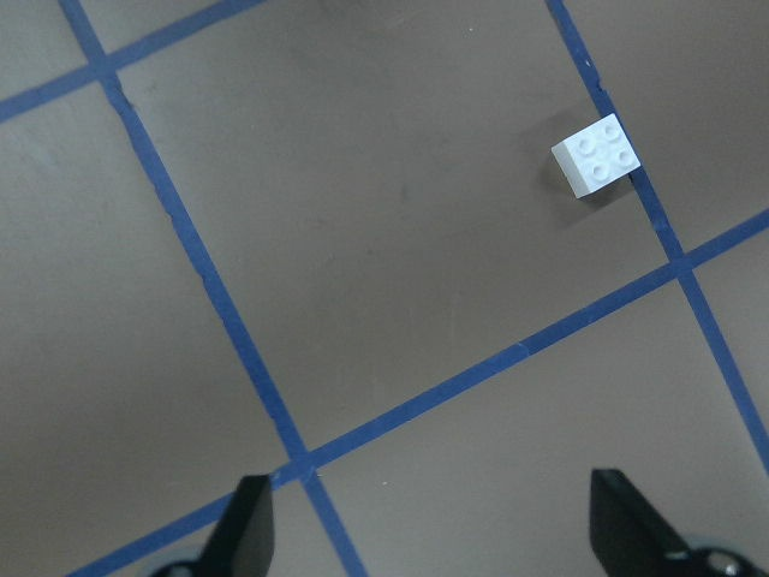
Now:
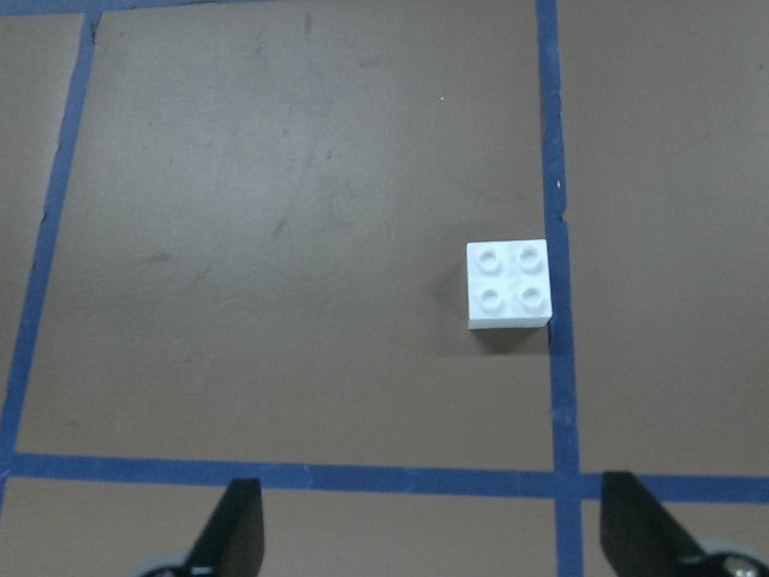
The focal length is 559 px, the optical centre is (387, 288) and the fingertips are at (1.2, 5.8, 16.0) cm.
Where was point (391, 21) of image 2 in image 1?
out of view
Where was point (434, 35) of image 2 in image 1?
out of view
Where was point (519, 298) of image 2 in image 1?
[617, 162]
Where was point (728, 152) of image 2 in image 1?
out of view
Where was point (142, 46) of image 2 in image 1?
[184, 90]
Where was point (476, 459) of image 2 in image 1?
[621, 279]
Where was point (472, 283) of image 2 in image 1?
[582, 167]
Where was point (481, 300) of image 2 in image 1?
[593, 175]
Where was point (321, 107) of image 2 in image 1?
[376, 77]
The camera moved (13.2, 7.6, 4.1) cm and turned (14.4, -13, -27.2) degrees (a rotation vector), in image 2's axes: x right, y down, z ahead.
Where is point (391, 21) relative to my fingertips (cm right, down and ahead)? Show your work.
In image 1: out of view, so can't triangulate
Estimated depth ≈ 28.2 cm
Right of the camera = (x - centre x) × depth / focal length = (391 - 387) × 28.2 / 559 = 0.2 cm
Down from the camera = (y - centre y) × depth / focal length = (21 - 288) × 28.2 / 559 = -13.5 cm
From the fingertips = (right, down, depth) - fingertips = (0.2, -13.5, 28.2) - (1.2, 5.8, 16.0) = (-1.0, -19.3, 12.2) cm
Between the fingers? no
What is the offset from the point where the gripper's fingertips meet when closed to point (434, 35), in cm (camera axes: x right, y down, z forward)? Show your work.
In image 1: out of view, so can't triangulate
Estimated depth ≈ 27.7 cm
Right of the camera = (x - centre x) × depth / focal length = (434 - 387) × 27.7 / 559 = 2.3 cm
Down from the camera = (y - centre y) × depth / focal length = (35 - 288) × 27.7 / 559 = -12.5 cm
From the fingertips = (right, down, depth) - fingertips = (2.3, -12.5, 27.7) - (1.2, 5.8, 16.0) = (1.1, -18.3, 11.7) cm
Between the fingers? no
